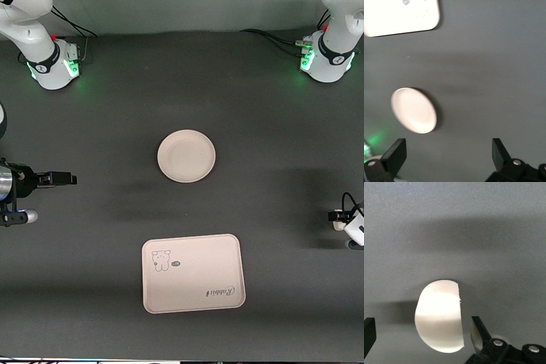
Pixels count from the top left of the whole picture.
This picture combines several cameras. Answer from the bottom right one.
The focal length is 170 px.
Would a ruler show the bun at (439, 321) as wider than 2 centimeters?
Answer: Yes.
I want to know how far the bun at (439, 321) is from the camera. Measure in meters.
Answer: 0.144 meters.
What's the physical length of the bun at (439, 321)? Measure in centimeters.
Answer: 6.5 centimeters.
